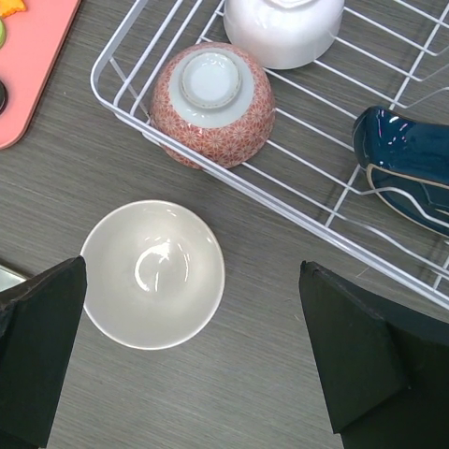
Pushing the blue dish at [442, 164] to the tray at [37, 32] moves it, in depth from the camera, farther
The correct sideways move for the gripper to avoid the tray at [37, 32] is to the right.
In the frame, the tray at [37, 32] relative to the blue dish at [442, 164] is on the left.
The white bowl at [155, 271] is, relative to the gripper in this image, on the left.
Vertical direction in the photo, the white bowl at [155, 271] to the blue dish at [442, 164]: up.
Vertical direction in the photo, the tray at [37, 32] to the blue dish at [442, 164]: down.
